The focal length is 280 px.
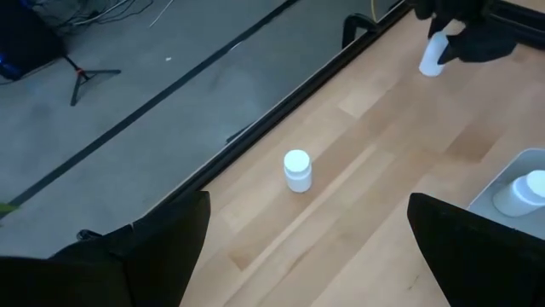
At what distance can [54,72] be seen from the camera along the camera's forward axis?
2.129 meters

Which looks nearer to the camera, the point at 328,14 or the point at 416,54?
the point at 416,54

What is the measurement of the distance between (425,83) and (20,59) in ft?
9.116

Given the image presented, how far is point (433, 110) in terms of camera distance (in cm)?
48.6

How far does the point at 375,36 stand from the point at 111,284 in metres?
0.649

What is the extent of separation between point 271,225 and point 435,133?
1.033ft

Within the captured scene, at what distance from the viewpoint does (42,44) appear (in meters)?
2.107

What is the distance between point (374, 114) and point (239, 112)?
1259mm

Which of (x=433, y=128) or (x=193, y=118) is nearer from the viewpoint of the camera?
(x=433, y=128)

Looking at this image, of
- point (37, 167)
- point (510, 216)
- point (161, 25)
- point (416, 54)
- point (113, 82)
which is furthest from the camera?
point (161, 25)

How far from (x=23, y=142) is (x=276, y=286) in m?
2.197

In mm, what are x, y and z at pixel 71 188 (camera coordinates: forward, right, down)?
(1558, -1164, 187)

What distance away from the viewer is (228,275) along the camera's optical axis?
390mm

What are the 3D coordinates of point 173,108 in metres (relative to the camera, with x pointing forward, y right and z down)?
(1.767, -0.653, -0.304)

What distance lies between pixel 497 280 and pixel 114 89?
7.483ft

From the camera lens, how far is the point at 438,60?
1.524ft

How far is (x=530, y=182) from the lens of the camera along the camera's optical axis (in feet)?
1.078

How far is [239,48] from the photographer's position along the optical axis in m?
1.996

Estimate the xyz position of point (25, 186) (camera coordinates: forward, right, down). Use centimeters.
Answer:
(161.4, -147.3, 17.8)

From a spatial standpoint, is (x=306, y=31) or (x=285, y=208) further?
(x=306, y=31)

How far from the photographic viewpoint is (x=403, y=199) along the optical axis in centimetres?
41.2

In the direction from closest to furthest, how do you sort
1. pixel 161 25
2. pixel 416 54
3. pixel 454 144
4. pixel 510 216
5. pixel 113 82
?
pixel 510 216 < pixel 454 144 < pixel 416 54 < pixel 113 82 < pixel 161 25

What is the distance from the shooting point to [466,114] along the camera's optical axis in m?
0.473
